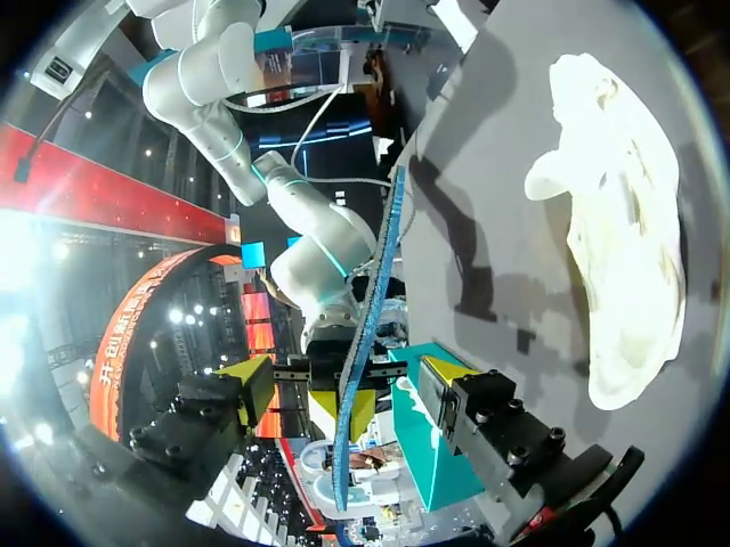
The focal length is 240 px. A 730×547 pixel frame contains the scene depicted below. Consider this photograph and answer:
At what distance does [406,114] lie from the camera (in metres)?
2.34

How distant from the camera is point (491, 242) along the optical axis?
0.36m

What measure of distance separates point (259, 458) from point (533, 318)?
9031 millimetres

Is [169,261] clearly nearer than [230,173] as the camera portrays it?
No

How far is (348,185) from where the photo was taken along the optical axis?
7.463 ft

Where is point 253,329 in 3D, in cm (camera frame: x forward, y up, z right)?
(650.0, -171.2, -298.9)

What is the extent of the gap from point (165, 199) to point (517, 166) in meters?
5.30

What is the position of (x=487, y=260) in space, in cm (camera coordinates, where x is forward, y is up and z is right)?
(38.0, 2.0, 23.1)

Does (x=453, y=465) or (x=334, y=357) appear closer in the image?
(x=334, y=357)

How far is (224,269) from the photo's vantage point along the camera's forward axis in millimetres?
6528

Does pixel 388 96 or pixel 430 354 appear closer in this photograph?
pixel 430 354

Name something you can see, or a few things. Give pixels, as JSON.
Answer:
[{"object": "insole", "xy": [366, 342]}]

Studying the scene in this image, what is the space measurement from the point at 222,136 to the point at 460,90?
0.48 m

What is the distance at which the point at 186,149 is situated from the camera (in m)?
4.60

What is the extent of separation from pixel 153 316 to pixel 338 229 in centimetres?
526.3

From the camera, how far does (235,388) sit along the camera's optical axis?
7.1cm

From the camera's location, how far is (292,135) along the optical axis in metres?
2.11

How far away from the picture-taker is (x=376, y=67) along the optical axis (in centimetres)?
265.0
